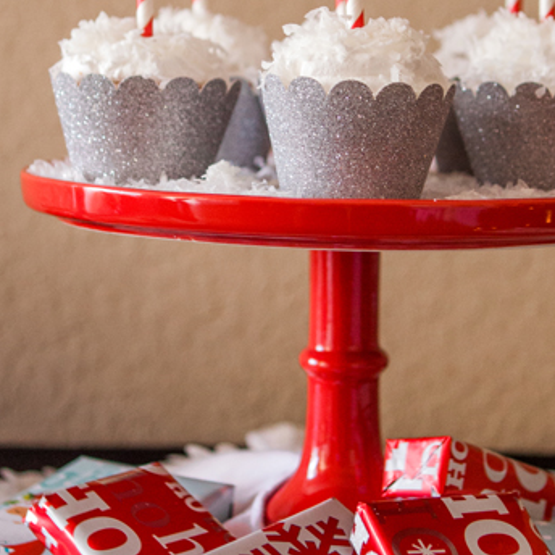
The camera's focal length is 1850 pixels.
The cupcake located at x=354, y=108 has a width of seven centimetres.
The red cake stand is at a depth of seventy-nine centimetres.
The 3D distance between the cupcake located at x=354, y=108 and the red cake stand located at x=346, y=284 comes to ten centimetres.
